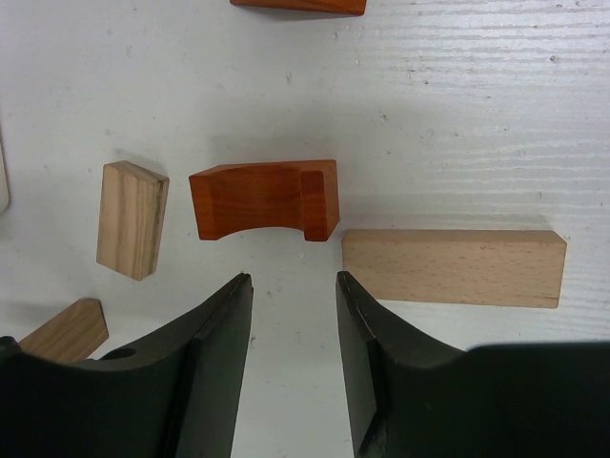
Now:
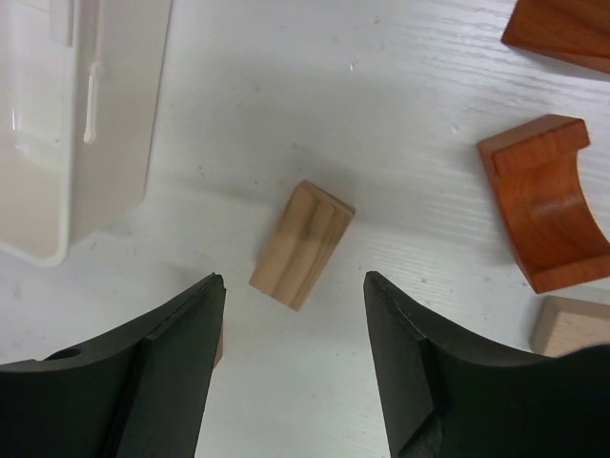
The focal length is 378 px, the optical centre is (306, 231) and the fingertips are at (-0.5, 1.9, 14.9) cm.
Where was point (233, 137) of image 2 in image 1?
[61, 134]
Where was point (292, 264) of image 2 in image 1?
[121, 239]
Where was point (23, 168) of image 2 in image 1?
out of view
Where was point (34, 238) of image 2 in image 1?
out of view
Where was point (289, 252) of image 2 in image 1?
[116, 228]
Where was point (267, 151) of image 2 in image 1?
[89, 140]
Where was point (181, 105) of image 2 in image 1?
[16, 113]
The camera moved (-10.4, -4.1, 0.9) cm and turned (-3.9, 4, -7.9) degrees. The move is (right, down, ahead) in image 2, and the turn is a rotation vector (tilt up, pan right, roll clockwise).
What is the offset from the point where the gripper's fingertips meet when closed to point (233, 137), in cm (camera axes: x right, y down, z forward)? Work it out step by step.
In image 1: (61, 134)
Lens distortion: small
Without the rotation = (61, 134) rotated by (3.9, -4, 7.9) degrees = (34, 63)
Shift in x = 34 - 233 = -199 px
Pixels from centre = 34 - 306 = -272 px
Depth = (focal length * move right - pixels from centre * move ahead) / shift = (378 * (-10.4) - (-272) * 0.9) / (-199) = (-3931.2 - (-244.8)) / (-199) = -3686.4 / (-199) = 18.5 cm
Right of the camera = (x - centre x) * depth / focal length = (233 - 306) * 18.5 / 378 = -3.6 cm
Down from the camera = (y - centre y) * depth / focal length = (137 - 231) * 18.5 / 378 = -4.6 cm
From the fingertips = (right, down, depth) - fingertips = (-3.6, -4.6, 18.5) - (-0.5, 1.9, 14.9) = (-3.1, -6.5, 3.6) cm
Between the fingers? no
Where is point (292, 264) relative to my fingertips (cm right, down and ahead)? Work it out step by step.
In image 1: (121, 239)
Lens distortion: small
Without the rotation = (121, 239) rotated by (3.9, -4, 7.9) degrees = (89, 185)
Shift in x = 89 - 292 = -203 px
Pixels from centre = 89 - 306 = -217 px
Depth = (focal length * move right - pixels from centre * move ahead) / shift = (378 * (-10.4) - (-217) * 0.9) / (-203) = (-3931.2 - (-195.3)) / (-203) = -3735.9 / (-203) = 18.4 cm
Right of the camera = (x - centre x) * depth / focal length = (292 - 306) * 18.4 / 378 = -0.7 cm
Down from the camera = (y - centre y) * depth / focal length = (264 - 231) * 18.4 / 378 = 1.6 cm
From the fingertips = (right, down, depth) - fingertips = (-0.7, 1.6, 18.4) - (-0.5, 1.9, 14.9) = (-0.2, -0.3, 3.5) cm
Between the fingers? no
